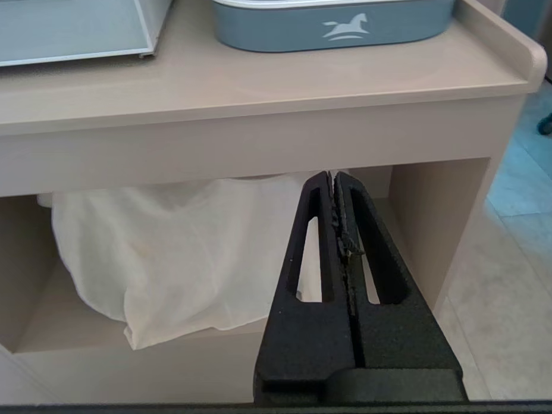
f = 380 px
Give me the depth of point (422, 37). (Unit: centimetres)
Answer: 48.1
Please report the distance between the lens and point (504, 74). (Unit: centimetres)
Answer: 40.2
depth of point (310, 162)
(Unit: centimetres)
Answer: 46.3
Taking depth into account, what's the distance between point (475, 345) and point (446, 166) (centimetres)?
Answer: 73.1
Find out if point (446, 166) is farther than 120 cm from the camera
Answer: No
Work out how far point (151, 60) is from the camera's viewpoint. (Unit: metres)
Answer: 0.487
